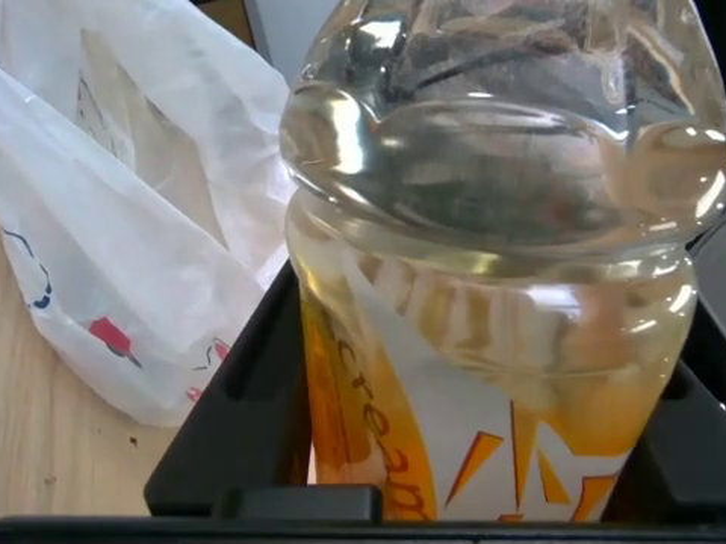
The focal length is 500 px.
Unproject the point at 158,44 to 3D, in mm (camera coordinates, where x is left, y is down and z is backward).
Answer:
(131, -147, -328)

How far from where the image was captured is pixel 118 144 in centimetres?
34.6

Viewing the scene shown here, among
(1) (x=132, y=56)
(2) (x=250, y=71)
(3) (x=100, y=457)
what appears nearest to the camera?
(3) (x=100, y=457)

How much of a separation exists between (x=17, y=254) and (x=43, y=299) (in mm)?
18

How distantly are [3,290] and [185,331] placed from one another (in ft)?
0.22

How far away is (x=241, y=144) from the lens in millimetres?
447

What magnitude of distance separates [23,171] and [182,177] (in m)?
0.26

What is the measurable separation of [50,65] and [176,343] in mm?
159

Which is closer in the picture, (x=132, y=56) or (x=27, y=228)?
(x=27, y=228)

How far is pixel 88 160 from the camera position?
0.19 m

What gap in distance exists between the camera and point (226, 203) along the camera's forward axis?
45.4 centimetres

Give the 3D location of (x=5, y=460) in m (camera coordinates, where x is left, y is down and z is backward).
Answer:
(0.109, 0.058, -0.160)

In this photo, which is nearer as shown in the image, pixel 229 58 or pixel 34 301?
pixel 34 301

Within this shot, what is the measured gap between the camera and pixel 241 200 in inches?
17.81

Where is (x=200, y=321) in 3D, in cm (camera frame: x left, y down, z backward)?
(7.2, 2.2, -22.7)

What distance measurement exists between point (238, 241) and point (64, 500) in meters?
0.28

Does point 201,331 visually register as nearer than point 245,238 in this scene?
Yes

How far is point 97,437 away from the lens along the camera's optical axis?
0.21 metres

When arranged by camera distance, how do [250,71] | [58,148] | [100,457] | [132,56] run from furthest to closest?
[250,71]
[132,56]
[100,457]
[58,148]

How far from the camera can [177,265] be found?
0.21 meters

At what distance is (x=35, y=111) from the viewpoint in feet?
0.57

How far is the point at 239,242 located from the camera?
44.4cm
